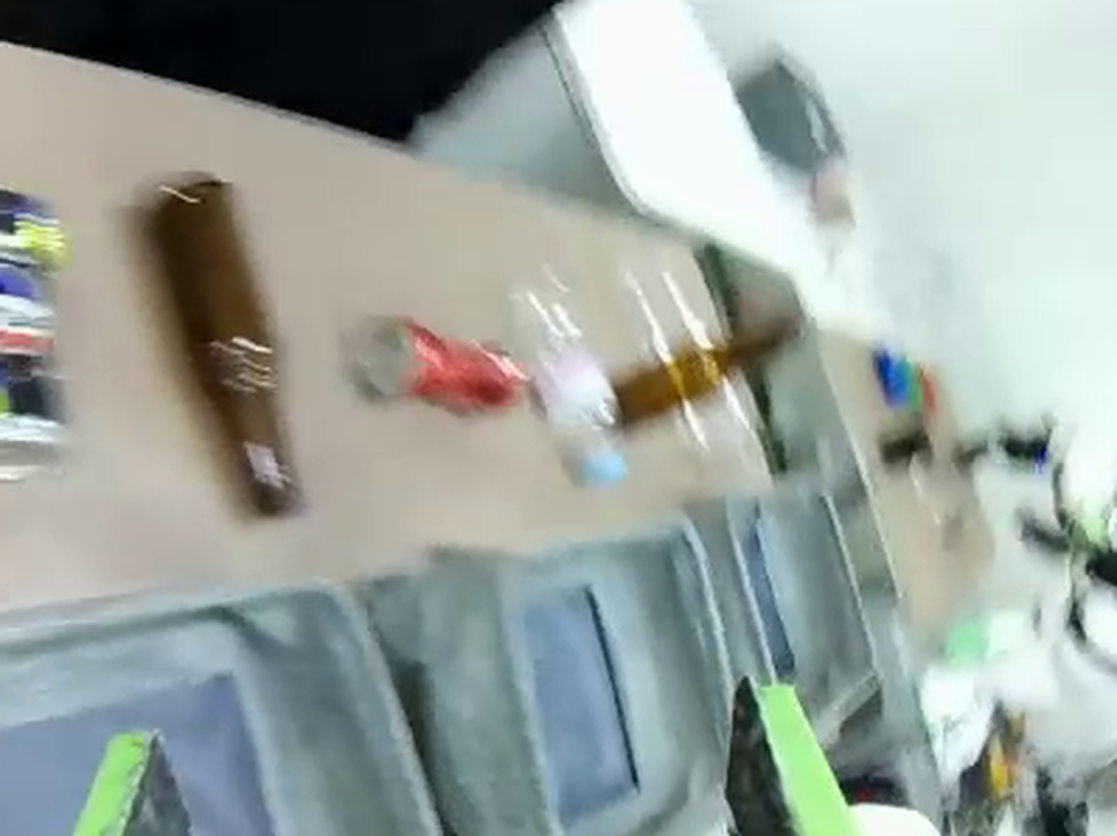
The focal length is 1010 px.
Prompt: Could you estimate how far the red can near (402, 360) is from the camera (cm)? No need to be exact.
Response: 65 centimeters.

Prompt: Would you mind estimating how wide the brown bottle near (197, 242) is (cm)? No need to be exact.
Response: 5 centimeters

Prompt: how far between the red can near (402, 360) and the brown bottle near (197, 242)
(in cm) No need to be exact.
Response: Around 16 centimeters.

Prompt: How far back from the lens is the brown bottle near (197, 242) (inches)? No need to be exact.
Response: 21 inches from the camera.

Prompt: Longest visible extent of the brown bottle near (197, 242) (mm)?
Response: My estimate is 194 millimeters.

